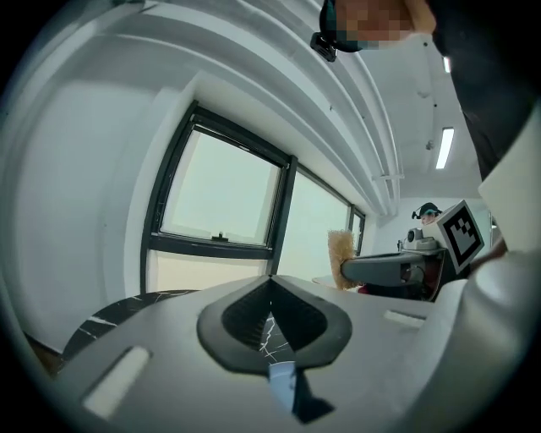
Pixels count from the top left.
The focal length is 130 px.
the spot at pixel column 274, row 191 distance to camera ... 113.3 centimetres
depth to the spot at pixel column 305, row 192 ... 140.2 centimetres
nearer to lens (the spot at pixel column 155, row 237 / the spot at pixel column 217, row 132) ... the spot at pixel column 155, row 237
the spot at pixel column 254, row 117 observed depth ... 73.4 centimetres
